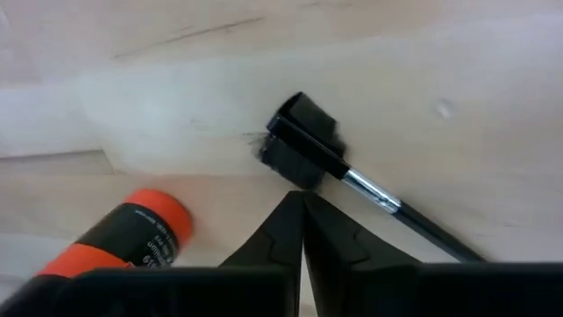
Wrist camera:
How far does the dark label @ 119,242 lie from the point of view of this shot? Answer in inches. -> The distance from the camera to the dark label @ 119,242 is 4 inches.
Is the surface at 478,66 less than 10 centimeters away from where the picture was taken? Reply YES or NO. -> YES
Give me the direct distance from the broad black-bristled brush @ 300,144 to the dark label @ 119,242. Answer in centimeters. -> As the crow flies, the broad black-bristled brush @ 300,144 to the dark label @ 119,242 is 7 centimeters.
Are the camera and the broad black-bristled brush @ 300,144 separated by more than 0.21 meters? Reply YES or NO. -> NO
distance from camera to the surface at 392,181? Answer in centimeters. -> The distance from the camera to the surface at 392,181 is 10 centimeters.
